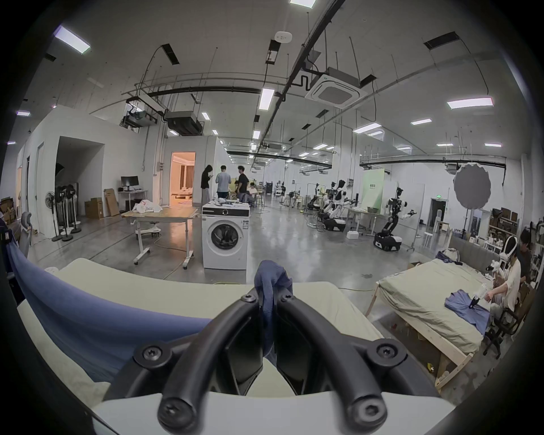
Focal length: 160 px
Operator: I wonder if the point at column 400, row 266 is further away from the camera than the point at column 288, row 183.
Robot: no
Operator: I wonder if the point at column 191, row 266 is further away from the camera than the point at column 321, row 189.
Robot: no
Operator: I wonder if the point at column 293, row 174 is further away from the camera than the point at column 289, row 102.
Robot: yes
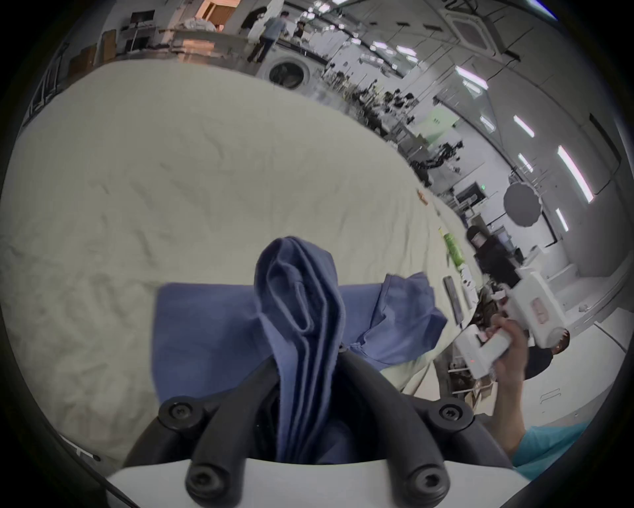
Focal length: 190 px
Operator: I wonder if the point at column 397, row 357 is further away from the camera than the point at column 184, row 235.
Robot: yes
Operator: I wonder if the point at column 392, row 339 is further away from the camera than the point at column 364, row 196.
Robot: no
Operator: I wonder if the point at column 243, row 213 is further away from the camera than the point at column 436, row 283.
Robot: no
